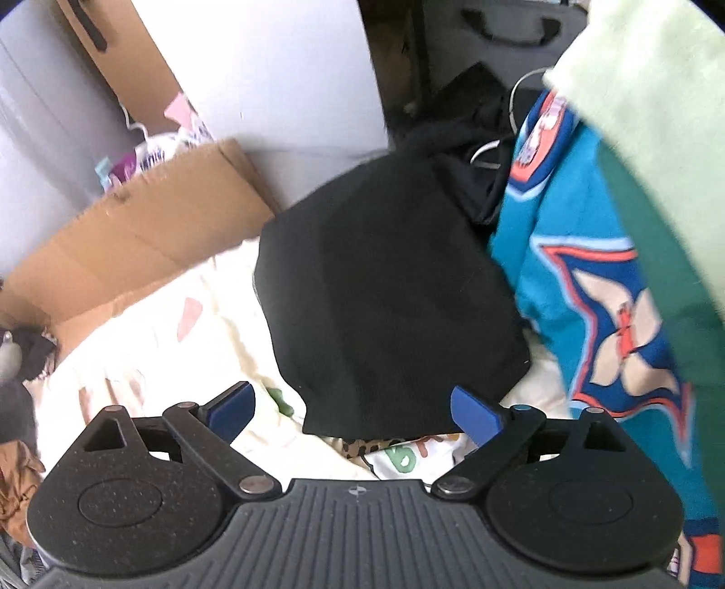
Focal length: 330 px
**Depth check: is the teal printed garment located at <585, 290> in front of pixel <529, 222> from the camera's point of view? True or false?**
true

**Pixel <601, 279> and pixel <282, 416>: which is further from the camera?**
pixel <282, 416>

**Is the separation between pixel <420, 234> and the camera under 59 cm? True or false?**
true

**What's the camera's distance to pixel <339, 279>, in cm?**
36 cm

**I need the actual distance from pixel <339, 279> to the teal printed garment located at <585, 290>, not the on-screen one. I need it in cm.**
24 cm

